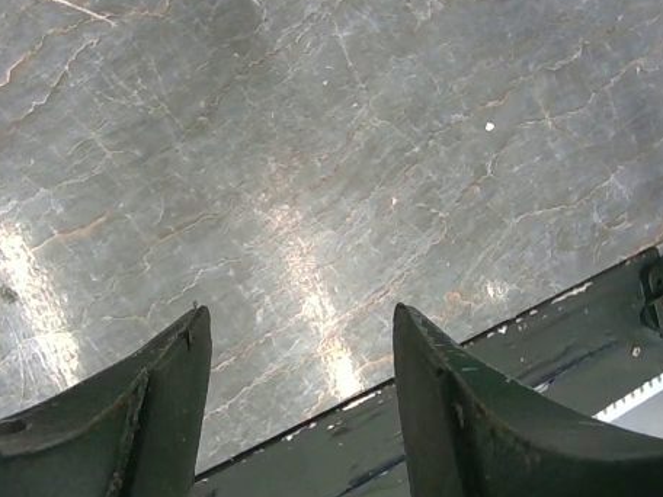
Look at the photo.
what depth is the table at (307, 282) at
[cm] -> 40 cm
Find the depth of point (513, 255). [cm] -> 46 cm
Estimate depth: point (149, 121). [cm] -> 35 cm
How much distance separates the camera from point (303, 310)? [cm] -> 40 cm
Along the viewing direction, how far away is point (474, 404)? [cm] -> 9 cm
